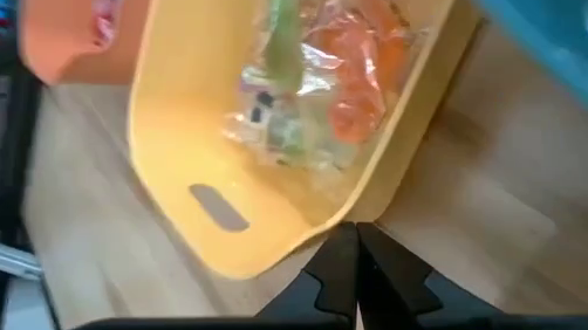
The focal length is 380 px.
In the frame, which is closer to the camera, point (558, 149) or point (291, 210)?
point (558, 149)

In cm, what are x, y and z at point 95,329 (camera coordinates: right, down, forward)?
(-1.8, 1.5, 3.6)

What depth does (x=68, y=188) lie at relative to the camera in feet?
1.302

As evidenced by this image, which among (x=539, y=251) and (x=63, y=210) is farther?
(x=63, y=210)

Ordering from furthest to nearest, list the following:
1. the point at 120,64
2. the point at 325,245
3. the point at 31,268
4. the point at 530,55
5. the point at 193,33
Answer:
1. the point at 31,268
2. the point at 120,64
3. the point at 193,33
4. the point at 530,55
5. the point at 325,245

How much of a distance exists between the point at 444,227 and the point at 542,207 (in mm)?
31

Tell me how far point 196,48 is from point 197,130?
0.034 metres

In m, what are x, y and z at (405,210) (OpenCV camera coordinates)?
(0.041, 0.017, 0.137)

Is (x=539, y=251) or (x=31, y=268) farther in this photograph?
(x=31, y=268)

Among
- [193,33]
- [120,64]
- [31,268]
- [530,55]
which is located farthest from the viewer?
[31,268]

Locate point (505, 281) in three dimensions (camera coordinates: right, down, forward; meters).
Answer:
(0.066, 0.036, 0.113)

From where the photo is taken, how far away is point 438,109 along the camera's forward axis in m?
0.129

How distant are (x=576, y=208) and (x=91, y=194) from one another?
363 mm

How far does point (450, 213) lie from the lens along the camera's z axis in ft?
0.413

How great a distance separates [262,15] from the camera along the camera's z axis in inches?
6.11

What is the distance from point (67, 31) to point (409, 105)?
27.7 centimetres

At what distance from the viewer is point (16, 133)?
19.08 inches

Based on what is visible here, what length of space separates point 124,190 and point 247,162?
0.179 m

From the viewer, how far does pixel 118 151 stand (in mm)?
314

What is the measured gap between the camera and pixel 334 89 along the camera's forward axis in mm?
137

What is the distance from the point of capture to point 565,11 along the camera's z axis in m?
0.098

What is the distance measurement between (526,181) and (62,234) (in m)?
0.435

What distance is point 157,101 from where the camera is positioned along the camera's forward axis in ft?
0.537
